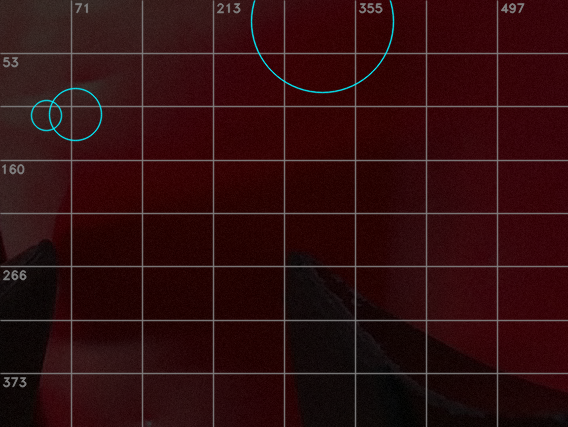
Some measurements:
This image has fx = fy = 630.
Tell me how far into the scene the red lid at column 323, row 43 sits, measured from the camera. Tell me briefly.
16.2cm, roughly.

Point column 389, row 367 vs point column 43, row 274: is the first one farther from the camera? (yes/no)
no

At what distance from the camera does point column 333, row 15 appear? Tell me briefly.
Roughly 16.1cm from the viewpoint.

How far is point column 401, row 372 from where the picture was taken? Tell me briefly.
8.2cm.

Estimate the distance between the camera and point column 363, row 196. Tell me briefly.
Around 16.9cm.

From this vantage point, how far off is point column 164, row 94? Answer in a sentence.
It's 15.6cm away.

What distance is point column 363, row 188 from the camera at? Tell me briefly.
16.8cm from the camera.

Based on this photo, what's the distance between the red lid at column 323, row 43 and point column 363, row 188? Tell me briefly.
Around 3.9cm.

